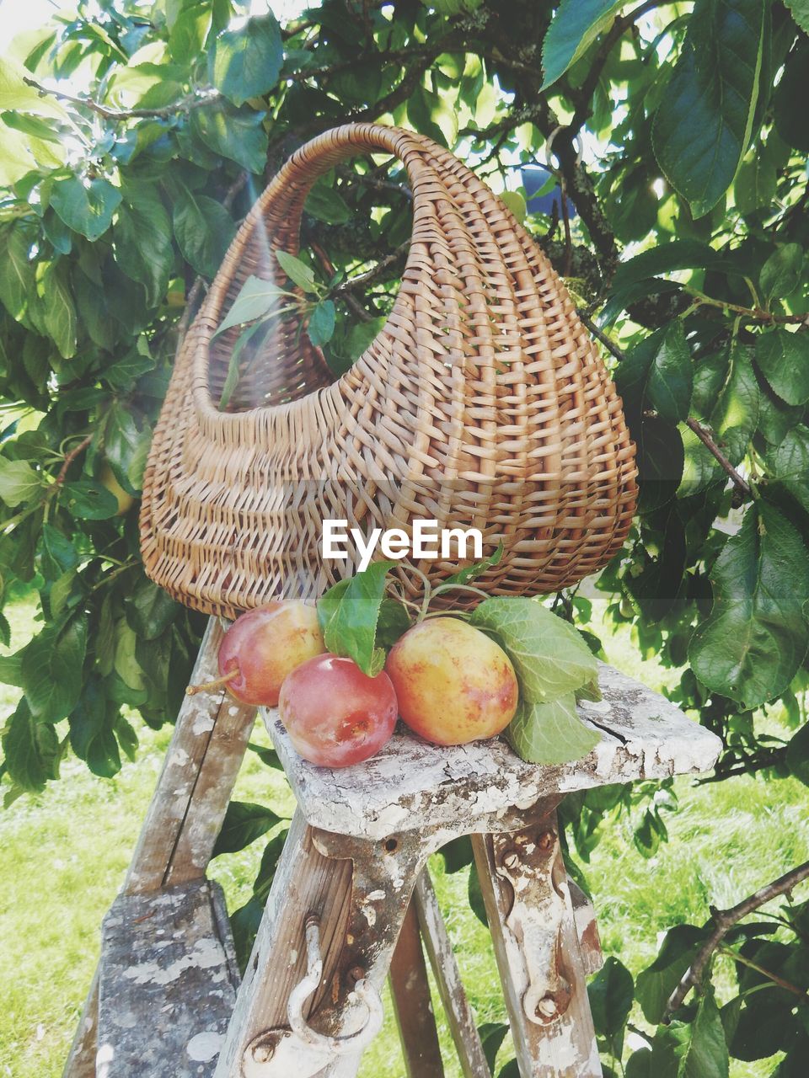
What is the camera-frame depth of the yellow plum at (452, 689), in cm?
45.0
